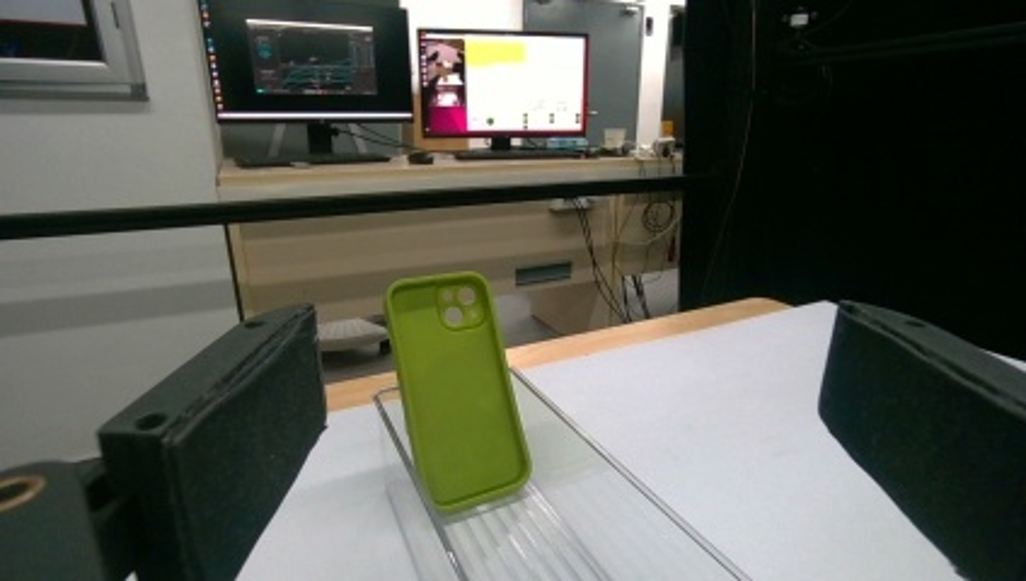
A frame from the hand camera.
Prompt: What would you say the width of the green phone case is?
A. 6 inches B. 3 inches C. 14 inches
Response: B

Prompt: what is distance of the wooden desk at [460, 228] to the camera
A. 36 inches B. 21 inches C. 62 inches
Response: C

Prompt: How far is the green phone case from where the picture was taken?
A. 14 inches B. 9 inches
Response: A

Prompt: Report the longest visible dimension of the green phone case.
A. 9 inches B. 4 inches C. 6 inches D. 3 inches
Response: C

